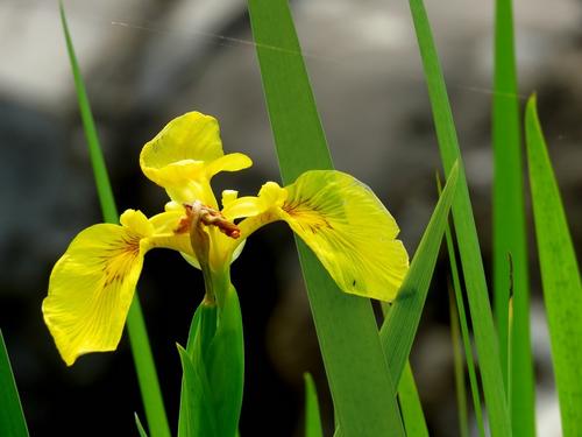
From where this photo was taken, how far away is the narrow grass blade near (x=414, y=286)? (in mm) 353 millimeters
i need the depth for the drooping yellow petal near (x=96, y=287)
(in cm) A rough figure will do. 38 centimeters
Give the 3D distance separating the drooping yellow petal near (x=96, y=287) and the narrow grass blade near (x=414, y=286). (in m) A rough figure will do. 0.08 meters
